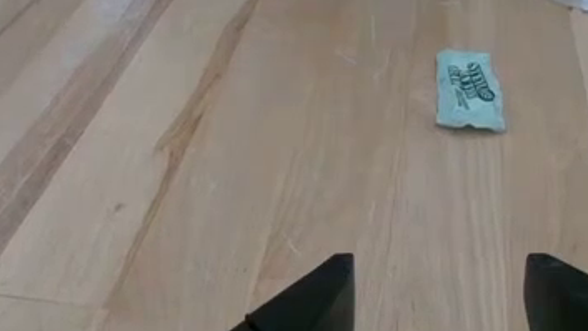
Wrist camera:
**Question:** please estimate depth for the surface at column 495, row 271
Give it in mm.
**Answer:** ~203 mm

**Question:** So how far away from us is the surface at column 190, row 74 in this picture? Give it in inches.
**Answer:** ~11.2 in

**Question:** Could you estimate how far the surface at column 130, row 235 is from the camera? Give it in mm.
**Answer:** ~223 mm

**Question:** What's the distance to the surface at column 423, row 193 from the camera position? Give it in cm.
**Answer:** ~22.9 cm

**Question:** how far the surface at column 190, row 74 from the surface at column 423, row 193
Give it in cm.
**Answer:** ~13.3 cm

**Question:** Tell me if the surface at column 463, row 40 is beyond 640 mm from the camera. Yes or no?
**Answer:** no

